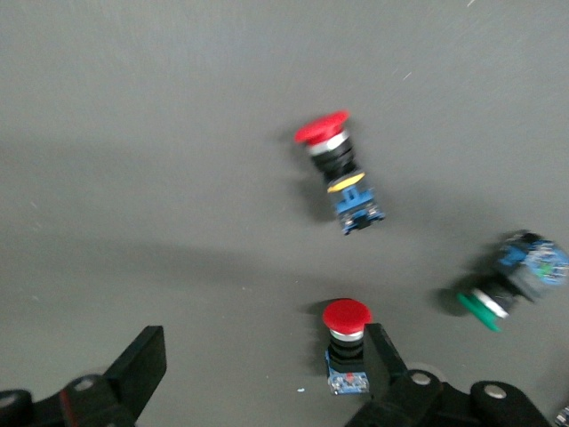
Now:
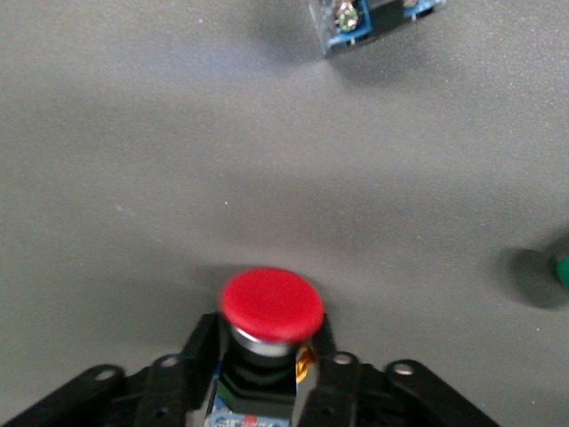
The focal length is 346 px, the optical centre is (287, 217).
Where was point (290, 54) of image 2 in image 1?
[324, 218]
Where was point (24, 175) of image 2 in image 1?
[197, 278]
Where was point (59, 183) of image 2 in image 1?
[214, 280]
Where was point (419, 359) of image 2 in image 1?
[400, 350]
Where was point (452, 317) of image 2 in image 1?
[414, 326]
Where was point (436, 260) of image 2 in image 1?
[401, 299]
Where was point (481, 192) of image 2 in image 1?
[418, 267]
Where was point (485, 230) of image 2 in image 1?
[423, 283]
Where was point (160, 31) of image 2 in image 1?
[266, 214]
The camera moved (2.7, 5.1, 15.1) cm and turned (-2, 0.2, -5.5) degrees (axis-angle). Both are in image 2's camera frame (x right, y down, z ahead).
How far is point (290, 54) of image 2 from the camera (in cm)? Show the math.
Match in image 1: (324, 218)
Lens distortion: small
Corrected for the turn = (324, 218) rotated by (2, -0.2, 5.5) degrees = (323, 209)
Parallax in y = 209 - 54 = 155 px
Pixels from centre = 209 - 217 = -8 px
Depth = (focal length * move down - pixels from centre * move ahead) / parallax = (346 * 5.1 - (-8) * 15.1) / 155 = (1764.6 - (-120.8)) / 155 = 1885.4 / 155 = 12.2 cm
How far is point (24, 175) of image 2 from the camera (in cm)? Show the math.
Match in image 1: (197, 278)
Lens distortion: small
Corrected for the turn = (197, 278) rotated by (2, -0.2, 5.5) degrees = (191, 257)
Parallax in x = 191 - 24 = 167 px
Pixels from centre = 191 - 287 = -96 px
Depth = (focal length * move right - pixels from centre * move ahead) / parallax = (346 * 2.7 - (-96) * 15.1) / 167 = (934.2 - (-1449.6)) / 167 = 2383.8 / 167 = 14.3 cm
